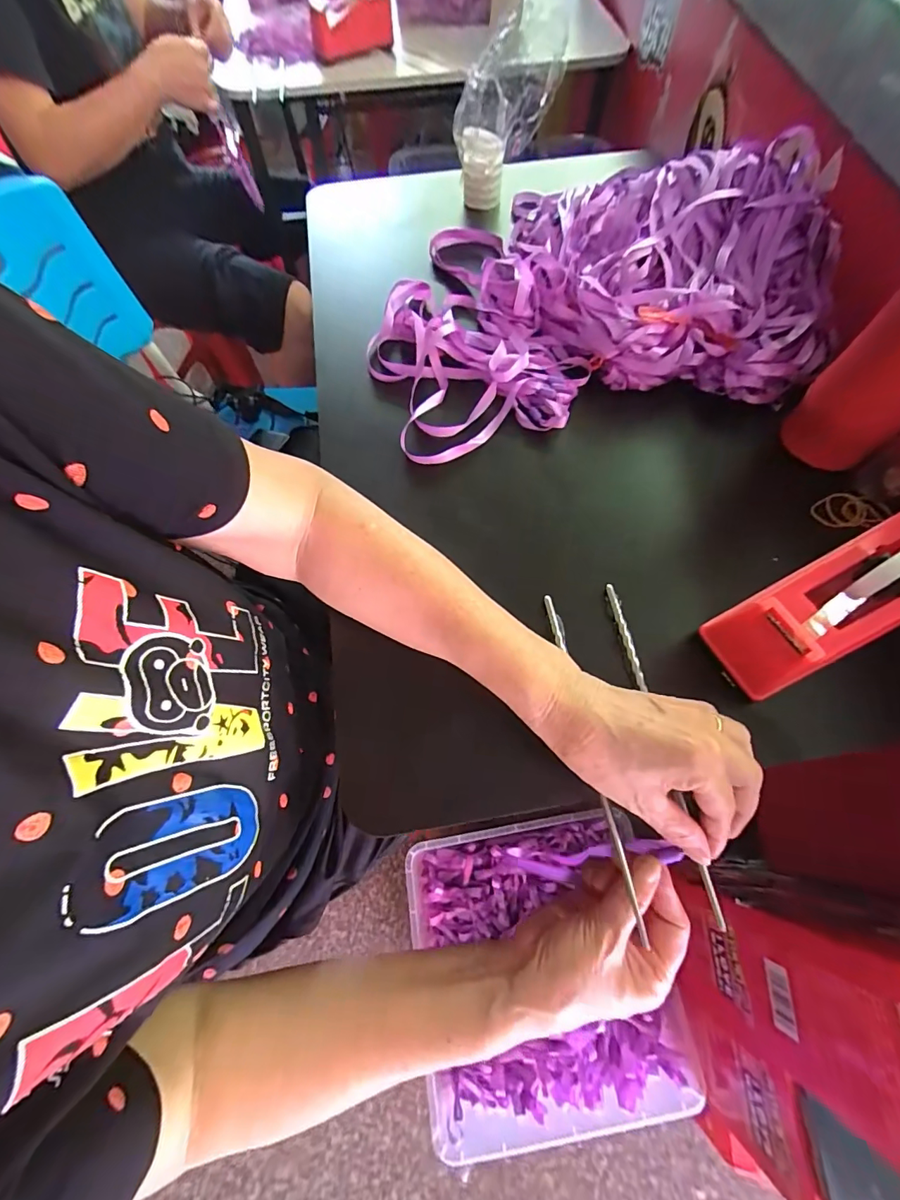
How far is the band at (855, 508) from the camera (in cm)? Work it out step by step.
Edge pixels: (809, 513), (892, 513)
True size ≈ 7.0 cm
Apparent size = 892 - 809 = 83 px
Focal length ≈ 450 px
Distance = focal length · true size / apparent size = 450 · 7.0 / 83 = 38.0 cm
